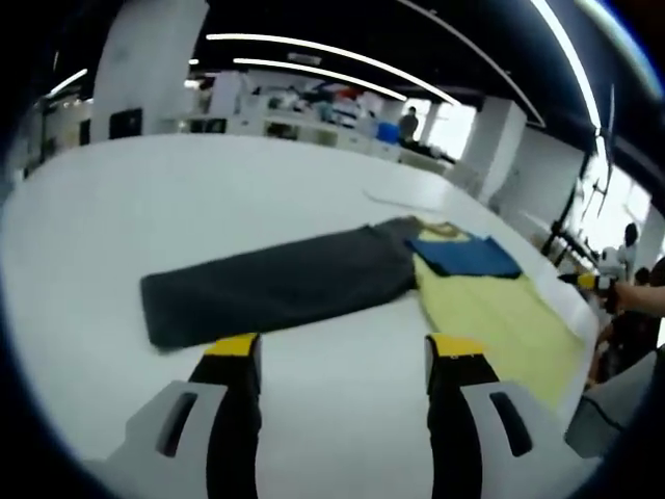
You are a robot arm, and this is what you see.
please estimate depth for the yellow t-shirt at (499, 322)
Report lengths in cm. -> around 23.2 cm
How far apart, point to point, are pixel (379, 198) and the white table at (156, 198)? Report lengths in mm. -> around 473 mm
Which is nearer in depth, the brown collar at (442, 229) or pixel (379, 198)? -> the brown collar at (442, 229)
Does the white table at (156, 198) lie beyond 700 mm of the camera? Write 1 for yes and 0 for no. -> 0
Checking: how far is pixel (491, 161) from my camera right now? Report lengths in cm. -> around 327.0 cm
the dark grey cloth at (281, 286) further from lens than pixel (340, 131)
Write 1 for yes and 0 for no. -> 0
